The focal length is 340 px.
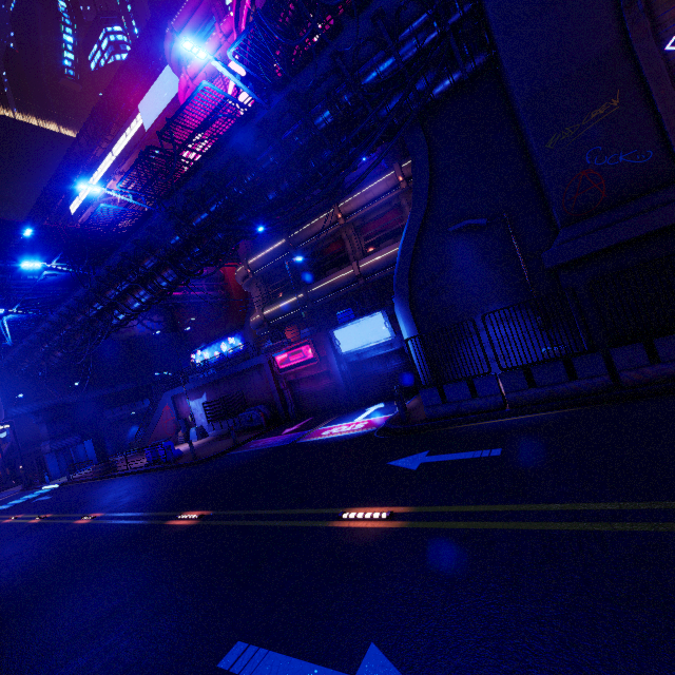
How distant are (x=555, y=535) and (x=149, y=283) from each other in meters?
23.0

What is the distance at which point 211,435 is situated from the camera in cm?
2664

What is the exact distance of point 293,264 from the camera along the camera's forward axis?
28.7 m

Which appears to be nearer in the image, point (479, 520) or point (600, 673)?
point (600, 673)

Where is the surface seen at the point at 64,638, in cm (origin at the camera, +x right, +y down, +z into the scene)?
(-474, 524, 587)

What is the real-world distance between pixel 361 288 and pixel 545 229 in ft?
46.1

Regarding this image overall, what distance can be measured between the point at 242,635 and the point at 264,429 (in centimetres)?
1712

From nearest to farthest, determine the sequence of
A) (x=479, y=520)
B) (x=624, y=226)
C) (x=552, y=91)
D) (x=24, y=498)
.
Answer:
1. (x=479, y=520)
2. (x=624, y=226)
3. (x=552, y=91)
4. (x=24, y=498)

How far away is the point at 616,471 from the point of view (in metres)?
5.46

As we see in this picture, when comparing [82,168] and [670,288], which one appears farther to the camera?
[82,168]

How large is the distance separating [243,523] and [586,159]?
43.3ft

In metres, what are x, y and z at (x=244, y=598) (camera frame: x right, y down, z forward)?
(-1.48, 4.14, 5.35)

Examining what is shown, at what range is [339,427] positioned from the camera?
1564 centimetres

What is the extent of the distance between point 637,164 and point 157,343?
4927 centimetres

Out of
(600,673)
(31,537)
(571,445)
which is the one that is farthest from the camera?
(31,537)

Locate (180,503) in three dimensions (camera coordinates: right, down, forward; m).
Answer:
(-5.45, 5.78, 11.75)

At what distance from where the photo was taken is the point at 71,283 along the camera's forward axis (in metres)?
21.0

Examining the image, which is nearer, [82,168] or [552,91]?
[552,91]

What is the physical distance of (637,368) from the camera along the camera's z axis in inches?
328

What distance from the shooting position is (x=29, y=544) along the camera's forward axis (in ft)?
42.4

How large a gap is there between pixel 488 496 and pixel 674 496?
95.9 inches

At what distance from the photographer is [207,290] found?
138ft

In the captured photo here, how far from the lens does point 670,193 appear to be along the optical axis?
8.36 meters
